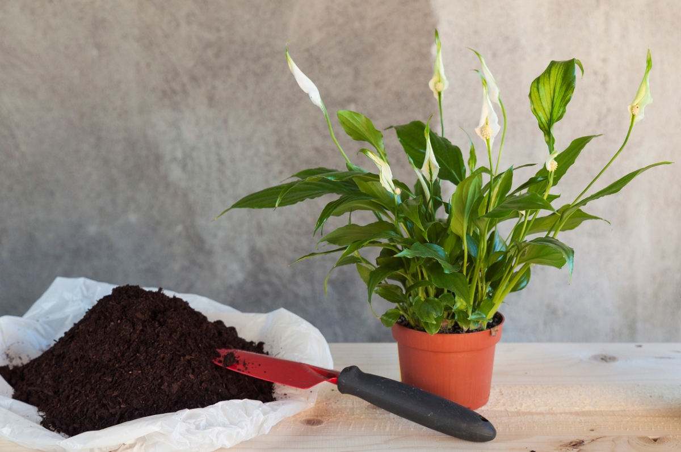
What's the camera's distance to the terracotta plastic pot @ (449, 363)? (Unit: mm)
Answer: approximately 729 mm
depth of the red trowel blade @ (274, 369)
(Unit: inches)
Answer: approximately 29.5 in
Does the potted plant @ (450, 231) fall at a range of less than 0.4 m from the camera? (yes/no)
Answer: no
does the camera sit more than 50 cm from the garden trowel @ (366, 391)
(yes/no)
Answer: yes
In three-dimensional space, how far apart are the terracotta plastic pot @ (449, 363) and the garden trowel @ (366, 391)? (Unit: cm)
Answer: approximately 9.5 cm
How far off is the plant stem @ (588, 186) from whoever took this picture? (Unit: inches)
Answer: approximately 26.2 in
